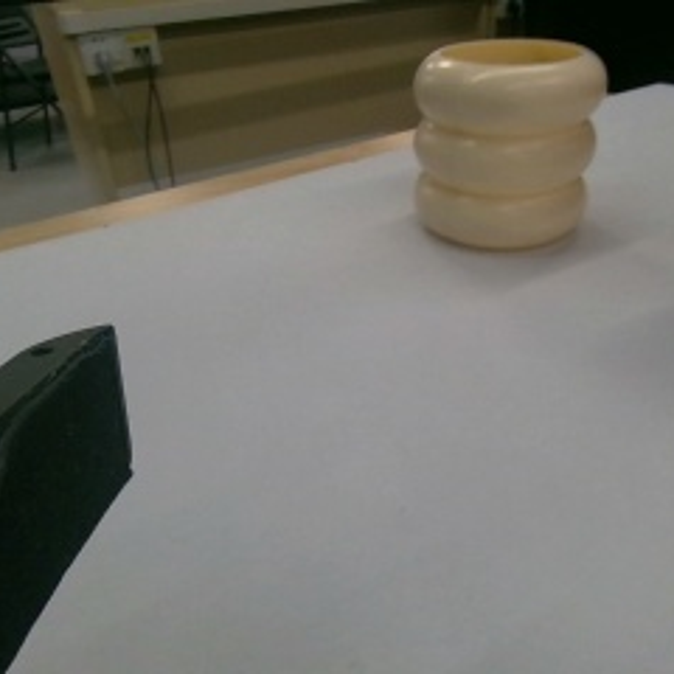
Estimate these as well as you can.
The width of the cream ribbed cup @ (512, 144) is 98 mm.
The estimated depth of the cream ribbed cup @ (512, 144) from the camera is 312 mm.
